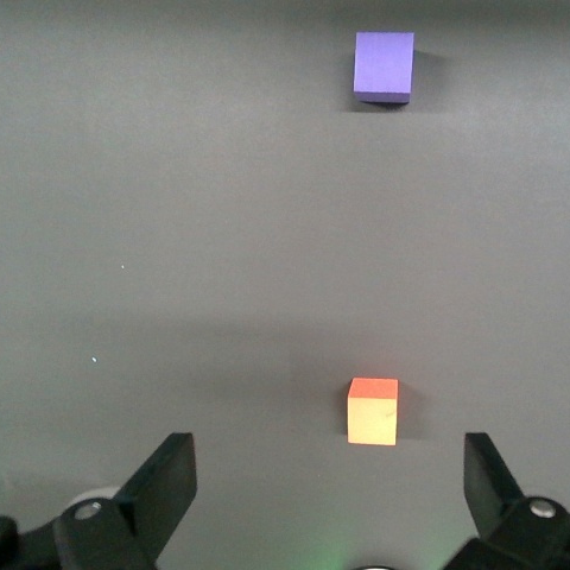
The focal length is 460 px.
Is the purple block at pixel (384, 52) more or less of a hazard to an arm working on the right side of the view than to one on the left?
more
Which side of the frame, right or left, is free of the purple block at pixel (384, 52)?
left
